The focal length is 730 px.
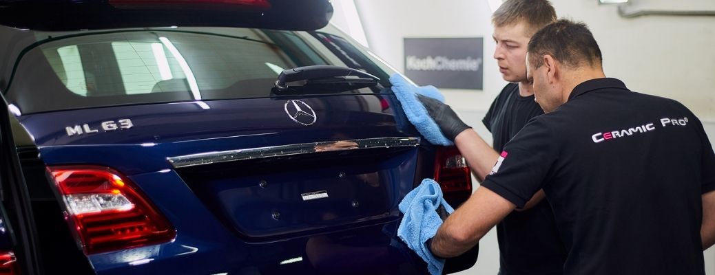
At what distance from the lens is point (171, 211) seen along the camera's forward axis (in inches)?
61.2

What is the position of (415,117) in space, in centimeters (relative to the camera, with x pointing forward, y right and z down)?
(191, 15, -5)

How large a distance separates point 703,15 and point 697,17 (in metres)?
0.03

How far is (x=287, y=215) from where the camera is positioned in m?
1.72

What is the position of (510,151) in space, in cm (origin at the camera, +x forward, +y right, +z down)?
(168, 35, 3)

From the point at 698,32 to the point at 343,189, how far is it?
2.57m

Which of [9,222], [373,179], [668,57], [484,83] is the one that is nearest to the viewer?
[9,222]

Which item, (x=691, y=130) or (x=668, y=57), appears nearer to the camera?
(x=691, y=130)

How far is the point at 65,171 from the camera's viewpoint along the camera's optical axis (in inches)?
57.6

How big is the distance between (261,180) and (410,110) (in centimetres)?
48

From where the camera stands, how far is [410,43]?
498 centimetres

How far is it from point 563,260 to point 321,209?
79 centimetres

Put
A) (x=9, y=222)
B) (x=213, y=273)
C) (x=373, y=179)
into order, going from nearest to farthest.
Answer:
(x=9, y=222) → (x=213, y=273) → (x=373, y=179)

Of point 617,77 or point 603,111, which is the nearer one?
point 603,111

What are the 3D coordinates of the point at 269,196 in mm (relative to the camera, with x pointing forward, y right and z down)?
(1700, -204, 138)

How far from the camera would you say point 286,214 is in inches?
67.5

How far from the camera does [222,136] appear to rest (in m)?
1.61

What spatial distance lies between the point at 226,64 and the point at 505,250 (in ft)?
3.41

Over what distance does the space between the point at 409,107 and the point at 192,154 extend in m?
0.64

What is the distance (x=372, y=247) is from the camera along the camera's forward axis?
1806 millimetres

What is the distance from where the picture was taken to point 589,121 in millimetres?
1629

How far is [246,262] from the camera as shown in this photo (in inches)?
63.7

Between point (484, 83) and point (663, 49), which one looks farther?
point (484, 83)
